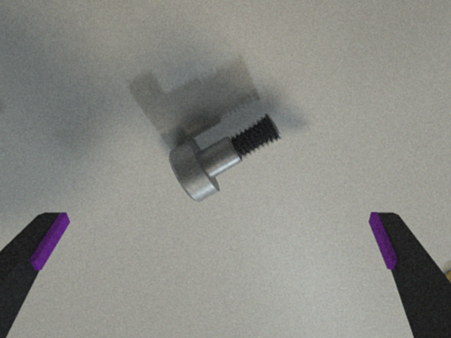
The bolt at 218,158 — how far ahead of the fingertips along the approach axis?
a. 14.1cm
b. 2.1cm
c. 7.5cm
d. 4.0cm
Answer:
b
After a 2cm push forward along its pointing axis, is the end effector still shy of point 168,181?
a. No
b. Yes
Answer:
b
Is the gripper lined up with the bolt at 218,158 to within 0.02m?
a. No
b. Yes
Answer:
b
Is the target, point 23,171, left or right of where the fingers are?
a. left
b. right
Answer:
a
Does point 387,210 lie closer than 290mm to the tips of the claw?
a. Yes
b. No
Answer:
a
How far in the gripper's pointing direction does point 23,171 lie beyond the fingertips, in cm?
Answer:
1.8cm.
